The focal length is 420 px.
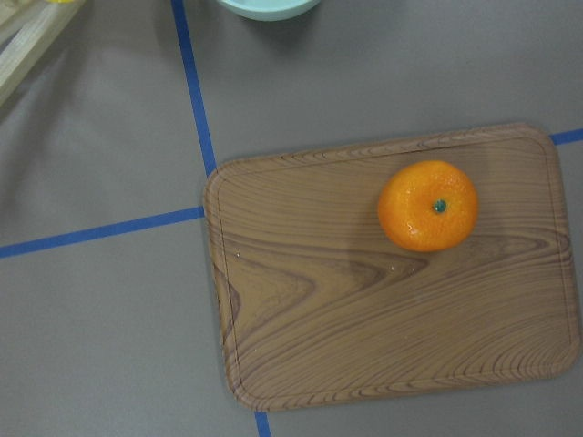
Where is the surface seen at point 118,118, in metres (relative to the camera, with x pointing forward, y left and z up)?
(0.377, 0.154, 0.091)

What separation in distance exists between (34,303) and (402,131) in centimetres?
35.8

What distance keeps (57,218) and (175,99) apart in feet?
0.486

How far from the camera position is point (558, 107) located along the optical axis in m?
0.367

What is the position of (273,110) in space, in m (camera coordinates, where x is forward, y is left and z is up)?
(0.374, 0.016, 0.098)

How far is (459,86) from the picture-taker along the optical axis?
37.0 cm

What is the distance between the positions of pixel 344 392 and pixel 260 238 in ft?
0.487

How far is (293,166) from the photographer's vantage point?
36.2cm

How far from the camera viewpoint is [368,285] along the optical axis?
0.360 m

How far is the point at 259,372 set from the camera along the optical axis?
36.1cm

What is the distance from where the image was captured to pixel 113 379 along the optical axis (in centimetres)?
37.1

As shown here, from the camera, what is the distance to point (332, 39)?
375mm

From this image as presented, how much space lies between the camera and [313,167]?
36.2 centimetres

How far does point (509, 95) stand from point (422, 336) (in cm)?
22.3

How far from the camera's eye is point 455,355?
358 millimetres

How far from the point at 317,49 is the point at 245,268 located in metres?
0.202

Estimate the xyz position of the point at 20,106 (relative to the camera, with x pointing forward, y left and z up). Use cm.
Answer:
(37.9, 24.4, 10.3)

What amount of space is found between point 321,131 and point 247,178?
0.077 meters
